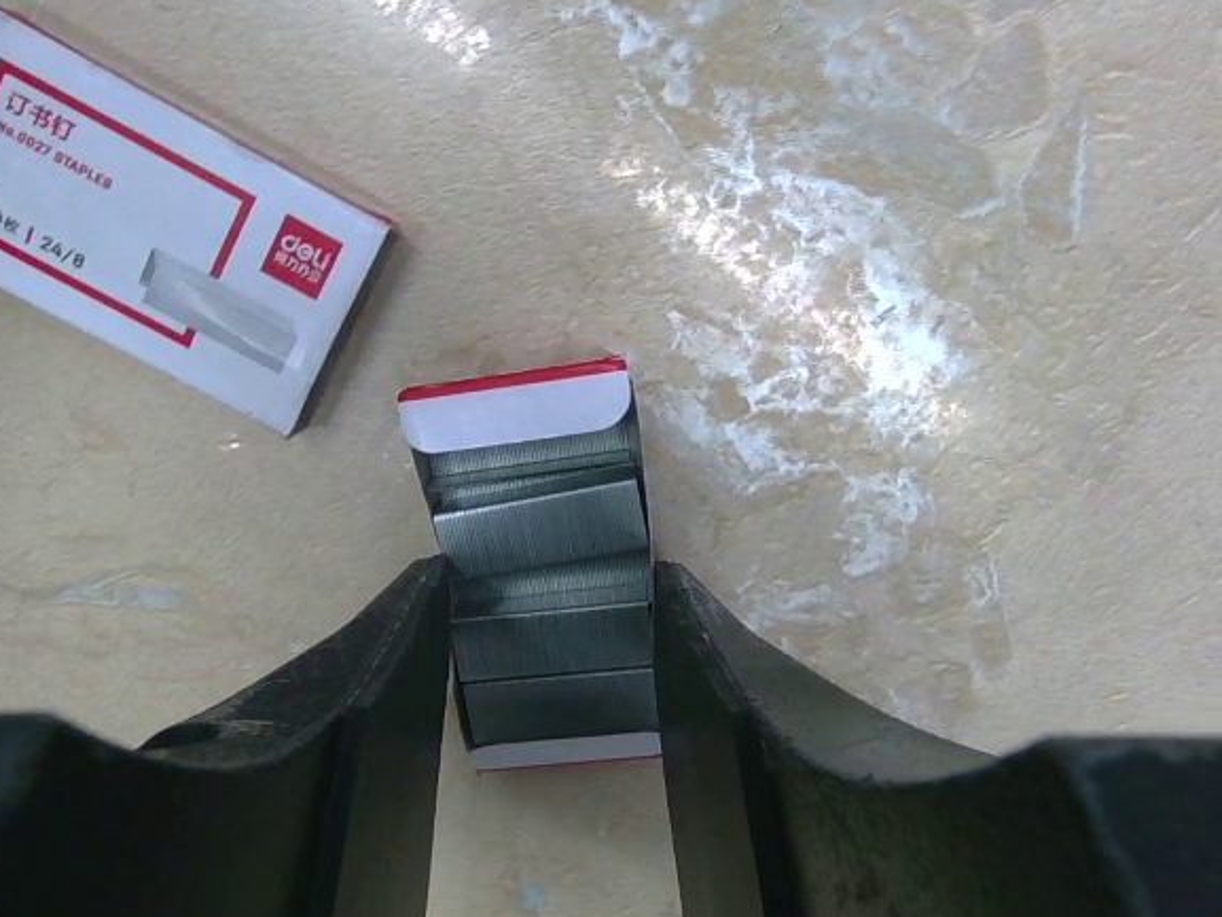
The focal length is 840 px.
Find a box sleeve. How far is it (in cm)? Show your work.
Location: (121, 193)
Edges: (82, 331), (194, 115)
Size in the image = √((194 − 82)² + (331 − 115)²) = 243 px
True size ≈ 3.9 cm
Distance from the camera = focal length × true size ÷ size in the image = 840 × 3.9 ÷ 243 = 13.5 cm
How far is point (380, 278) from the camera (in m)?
0.14
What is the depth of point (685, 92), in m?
0.14
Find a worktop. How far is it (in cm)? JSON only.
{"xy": [971, 214], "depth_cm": 14.0}
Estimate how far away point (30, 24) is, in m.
0.12
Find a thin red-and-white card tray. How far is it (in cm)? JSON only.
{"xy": [513, 401], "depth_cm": 13.2}
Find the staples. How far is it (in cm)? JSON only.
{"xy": [541, 515], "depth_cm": 13.9}
